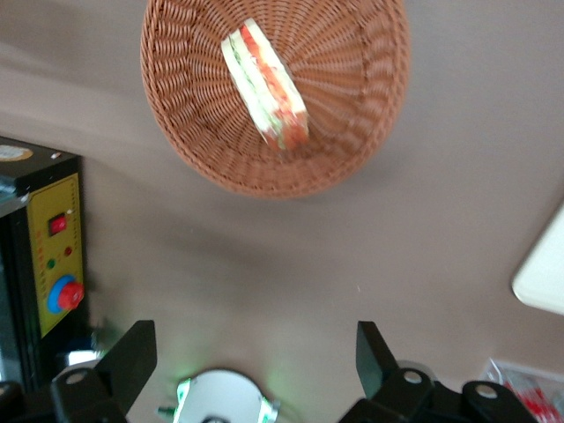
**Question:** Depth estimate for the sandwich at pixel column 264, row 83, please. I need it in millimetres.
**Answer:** The depth of the sandwich at pixel column 264, row 83 is 332 mm.

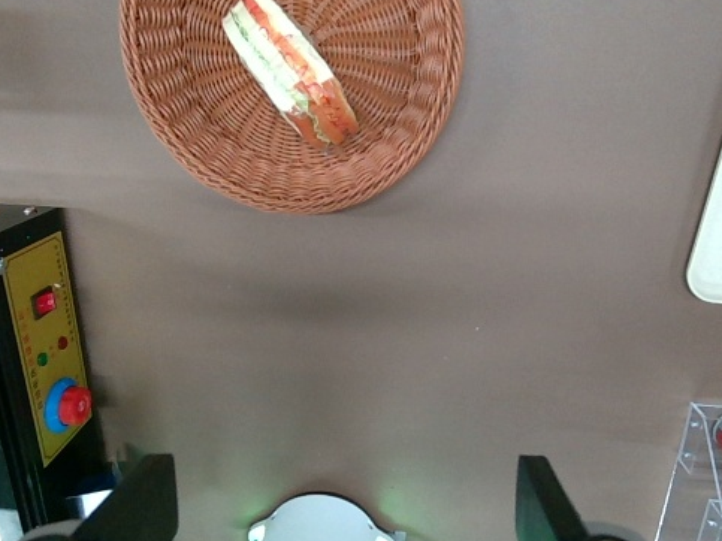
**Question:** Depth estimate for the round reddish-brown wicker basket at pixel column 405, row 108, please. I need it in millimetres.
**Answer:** The depth of the round reddish-brown wicker basket at pixel column 405, row 108 is 541 mm.

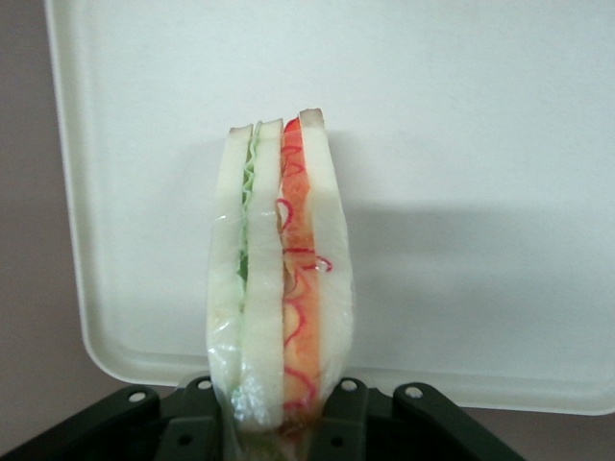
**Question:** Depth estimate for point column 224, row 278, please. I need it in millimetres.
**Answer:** The depth of point column 224, row 278 is 122 mm.

